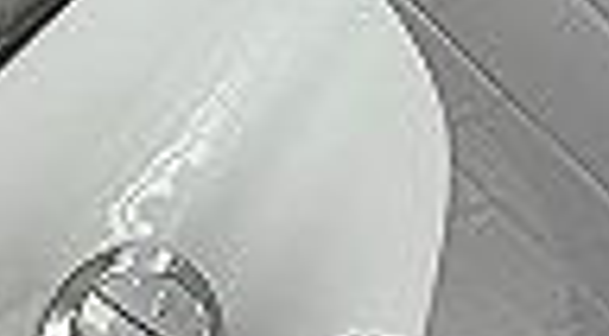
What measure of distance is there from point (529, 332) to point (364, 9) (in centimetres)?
40.2

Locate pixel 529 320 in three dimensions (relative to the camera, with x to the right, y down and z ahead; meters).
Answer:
(0.214, 0.145, 0.564)

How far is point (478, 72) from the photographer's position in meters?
0.408

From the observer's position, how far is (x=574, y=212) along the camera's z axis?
0.449m

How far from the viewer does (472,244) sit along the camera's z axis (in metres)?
0.524

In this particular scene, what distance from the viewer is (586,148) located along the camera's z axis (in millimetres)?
407

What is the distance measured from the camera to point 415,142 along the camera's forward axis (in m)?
0.320

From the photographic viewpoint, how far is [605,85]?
0.372m

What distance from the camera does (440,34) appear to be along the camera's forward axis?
40.1 centimetres

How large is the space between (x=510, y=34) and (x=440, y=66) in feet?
0.179

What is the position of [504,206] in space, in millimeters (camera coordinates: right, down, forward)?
(162, 31, 476)

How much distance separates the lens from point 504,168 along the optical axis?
1.480 ft

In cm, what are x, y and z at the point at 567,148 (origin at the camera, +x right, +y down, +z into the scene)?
(18.6, -1.4, 41.5)

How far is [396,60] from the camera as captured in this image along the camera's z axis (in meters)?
0.329
